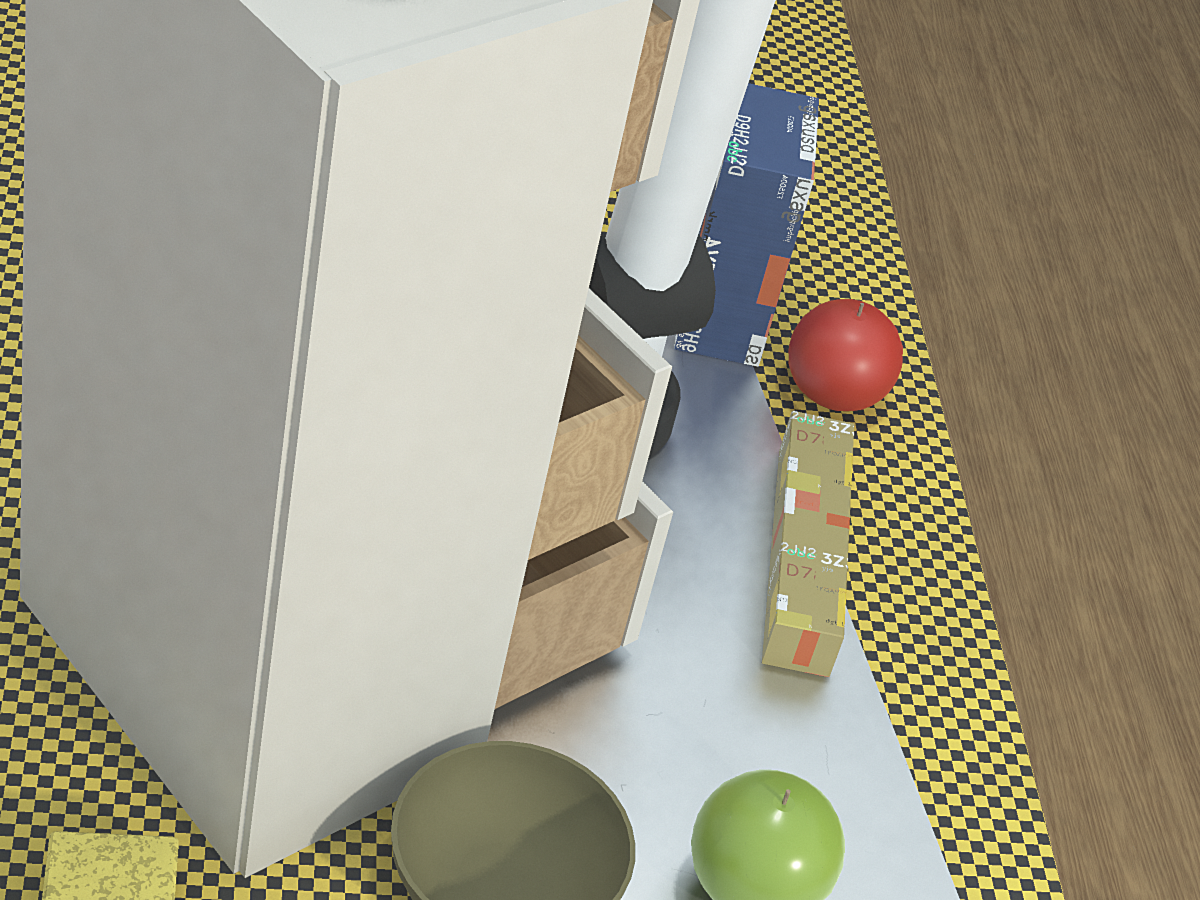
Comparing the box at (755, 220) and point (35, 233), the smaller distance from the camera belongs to point (35, 233).
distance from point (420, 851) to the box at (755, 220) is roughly 0.5 m
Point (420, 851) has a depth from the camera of 1.3 m.
